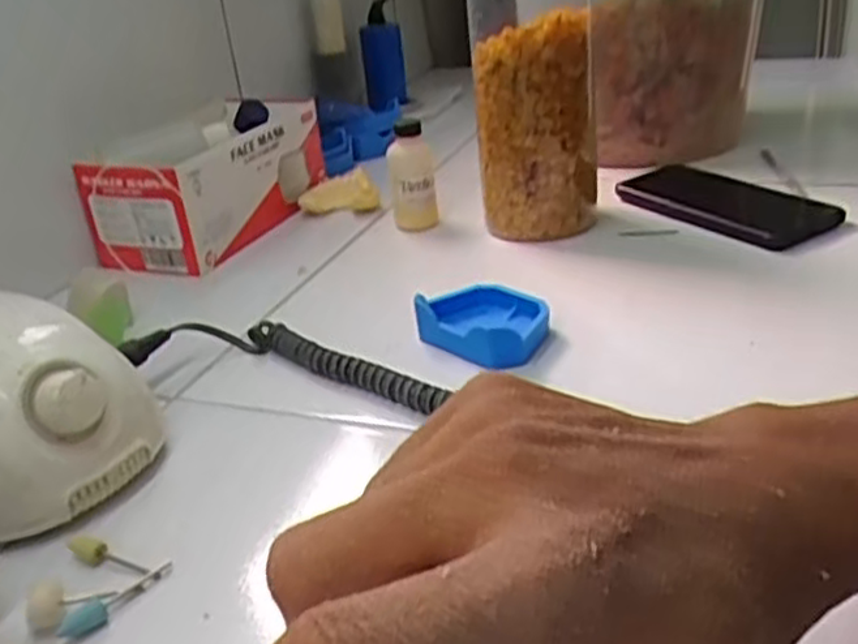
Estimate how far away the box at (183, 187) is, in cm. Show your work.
Opposite edges: (90, 233), (321, 141)
Actual size: about 21.0 cm
Size in the image = sqrt((321 - 90)^2 + (233 - 141)^2) = 249 px
Focal length: about 840 px
Depth = focal length * actual size / size in the image = 840 * 21.0 / 249 = 70.8 cm
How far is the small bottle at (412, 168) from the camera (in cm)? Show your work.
Opposite edges: (405, 118), (418, 231)
Actual size: about 9.1 cm
Size in the image = sqrt((418 - 405)^2 + (231 - 118)^2) = 114 px
Depth = focal length * actual size / size in the image = 840 * 9.1 / 114 = 67.1 cm
